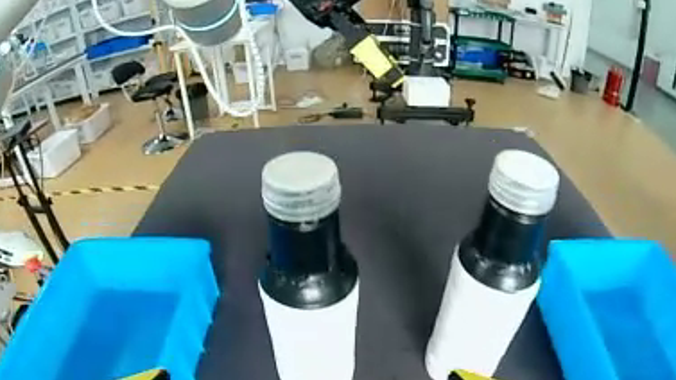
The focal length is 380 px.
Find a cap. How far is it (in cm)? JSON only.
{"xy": [300, 181], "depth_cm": 18.1}
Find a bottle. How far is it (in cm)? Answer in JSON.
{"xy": [495, 267], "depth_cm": 21.3}
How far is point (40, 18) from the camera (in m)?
2.992
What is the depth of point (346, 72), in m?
3.529
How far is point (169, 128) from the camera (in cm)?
262.5
